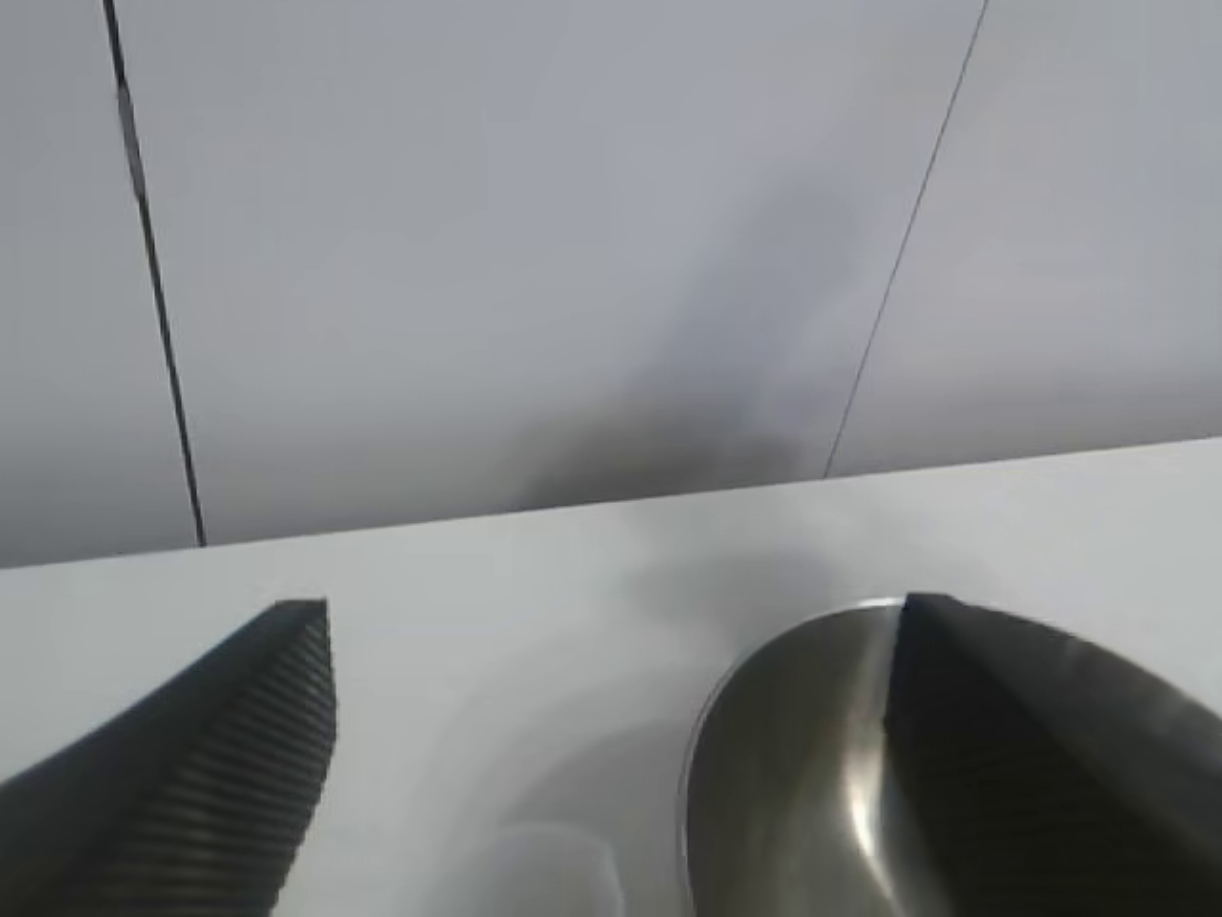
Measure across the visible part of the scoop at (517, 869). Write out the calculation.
Physical size ≈ 5.7 cm
Endpoints: (455, 869), (615, 869)
Size in the image = 615 − 455 = 160 px
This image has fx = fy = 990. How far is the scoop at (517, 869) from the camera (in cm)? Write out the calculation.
Distance from the camera = focal length × physical size ÷ size in the image = 990 × 5.7 ÷ 160 = 35.3 cm
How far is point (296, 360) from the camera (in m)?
0.497
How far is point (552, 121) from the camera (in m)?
0.449
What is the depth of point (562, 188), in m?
0.473
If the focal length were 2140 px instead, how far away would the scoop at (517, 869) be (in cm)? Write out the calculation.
Distance from the camera = focal length × physical size ÷ size in the image = 2140 × 5.7 ÷ 160 = 76.2 cm
